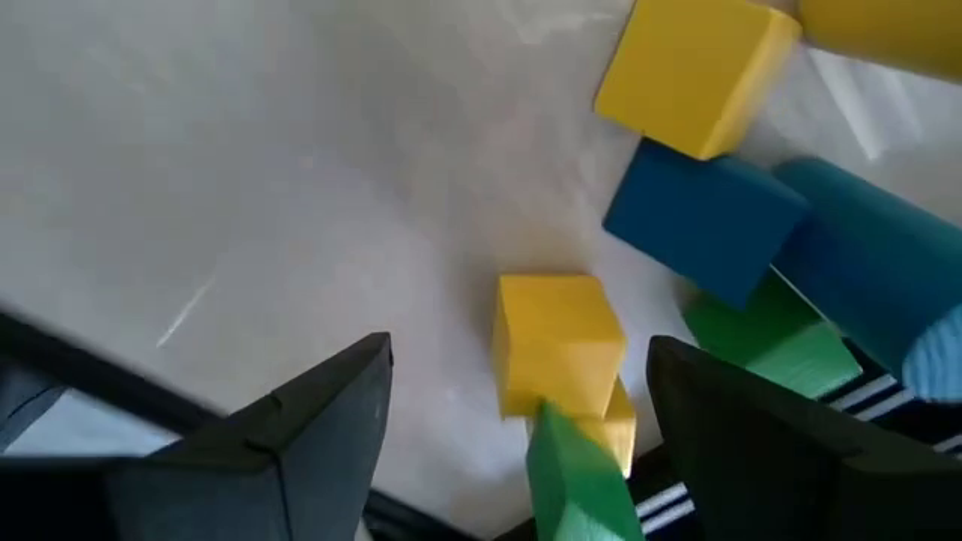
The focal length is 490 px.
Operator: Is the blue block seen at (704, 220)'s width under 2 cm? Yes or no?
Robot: No
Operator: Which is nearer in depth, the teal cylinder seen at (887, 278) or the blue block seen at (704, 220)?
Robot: the teal cylinder
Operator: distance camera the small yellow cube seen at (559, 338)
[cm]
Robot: Estimated at 12.2 cm.
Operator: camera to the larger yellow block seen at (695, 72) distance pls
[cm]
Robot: The larger yellow block seen at (695, 72) sits about 10.8 cm away.
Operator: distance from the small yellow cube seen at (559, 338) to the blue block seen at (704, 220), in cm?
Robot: Around 4.7 cm, point to point.
